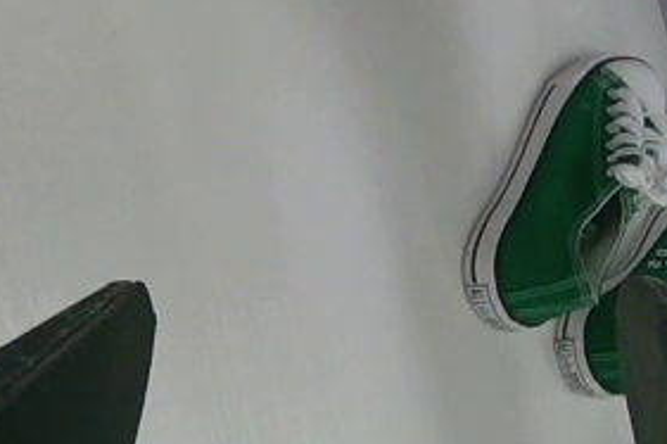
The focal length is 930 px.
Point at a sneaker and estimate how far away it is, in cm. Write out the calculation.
Location: (587, 172)
Opposite edges: (508, 164), (629, 224)
Apparent size = sqrt((629 - 508)^2 + (224 - 164)^2) = 135 px
Real size ≈ 8.6 cm
Depth = focal length * real size / apparent size = 930 * 8.6 / 135 = 59.2 cm
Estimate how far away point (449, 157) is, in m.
0.567
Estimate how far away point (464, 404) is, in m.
0.533
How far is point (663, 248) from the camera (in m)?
0.655
